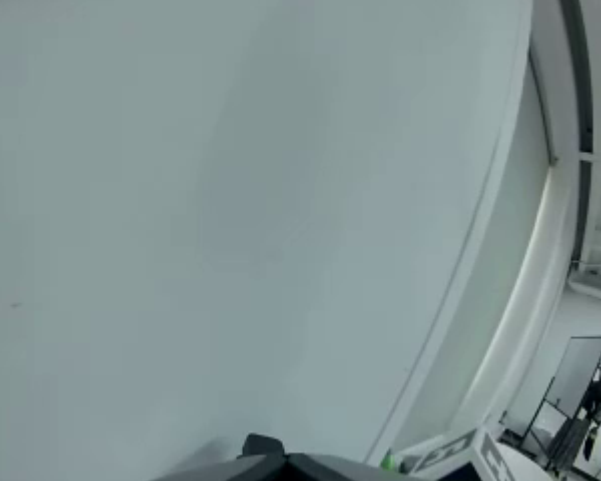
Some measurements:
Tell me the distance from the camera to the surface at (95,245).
around 18.8 centimeters
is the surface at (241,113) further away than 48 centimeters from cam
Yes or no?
no
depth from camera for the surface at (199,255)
around 24.2 centimeters
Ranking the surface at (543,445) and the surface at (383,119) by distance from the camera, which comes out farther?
the surface at (543,445)
